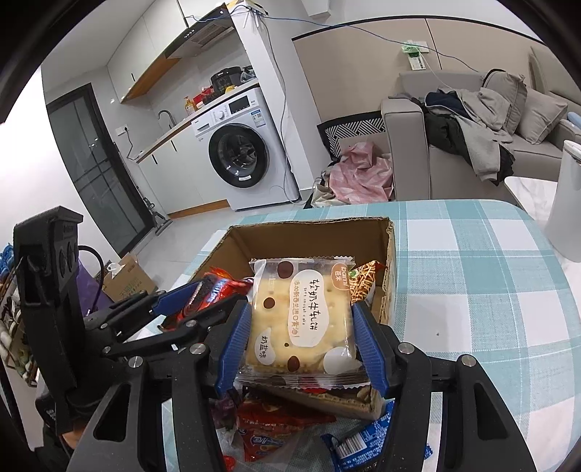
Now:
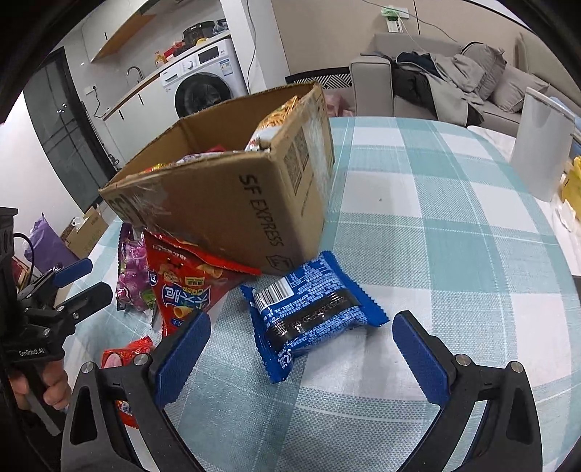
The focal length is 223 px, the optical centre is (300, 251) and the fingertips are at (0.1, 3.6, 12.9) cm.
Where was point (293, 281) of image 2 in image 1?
[366, 437]
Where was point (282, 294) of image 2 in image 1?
[357, 446]
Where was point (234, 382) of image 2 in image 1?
out of view
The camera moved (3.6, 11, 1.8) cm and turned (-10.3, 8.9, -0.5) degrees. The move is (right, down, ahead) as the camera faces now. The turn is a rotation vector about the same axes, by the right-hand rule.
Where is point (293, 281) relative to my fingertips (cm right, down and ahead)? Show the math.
Same point in image 1: (366, 437)
Lens distortion: too large to triangulate
Depth ≈ 14.8 cm
Right of the camera = (x − centre x) × depth ÷ focal length = (293 − 300) × 14.8 ÷ 223 = -0.5 cm
Down from the camera = (y − centre y) × depth ÷ focal length = (281 − 251) × 14.8 ÷ 223 = 2.0 cm
Offset = (right, down, depth) − fingertips = (-0.5, 2.0, 14.8) − (0.1, 3.6, 12.9) = (-0.6, -1.6, 1.9) cm
Would closing now pinch that exact spot? no
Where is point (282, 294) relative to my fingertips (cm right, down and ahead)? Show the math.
Same point in image 1: (357, 446)
Lens distortion: too large to triangulate
Depth ≈ 14.2 cm
Right of the camera = (x − centre x) × depth ÷ focal length = (282 − 300) × 14.2 ÷ 223 = -1.1 cm
Down from the camera = (y − centre y) × depth ÷ focal length = (294 − 251) × 14.2 ÷ 223 = 2.7 cm
Offset = (right, down, depth) − fingertips = (-1.1, 2.7, 14.2) − (0.1, 3.6, 12.9) = (-1.2, -0.9, 1.3) cm
Would closing now pinch that exact spot? maybe
